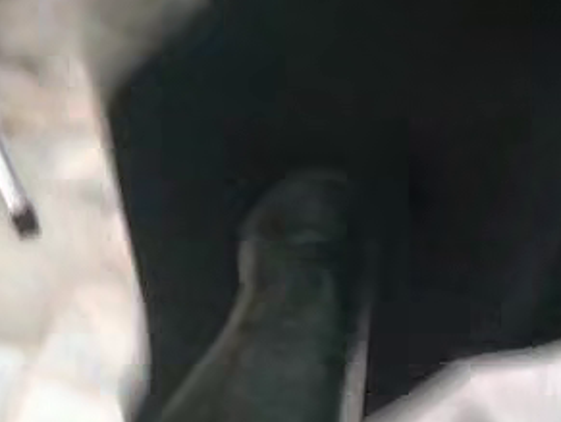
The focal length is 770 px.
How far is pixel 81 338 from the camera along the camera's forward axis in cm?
88.2

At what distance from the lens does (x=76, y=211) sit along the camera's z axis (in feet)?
3.187

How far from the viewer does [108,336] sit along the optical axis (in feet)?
2.887

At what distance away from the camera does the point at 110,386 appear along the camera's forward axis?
2.783ft

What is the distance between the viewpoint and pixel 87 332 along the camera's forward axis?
0.885 meters

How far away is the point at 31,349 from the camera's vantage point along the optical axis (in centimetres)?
88.1

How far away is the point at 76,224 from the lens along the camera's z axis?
0.961 m
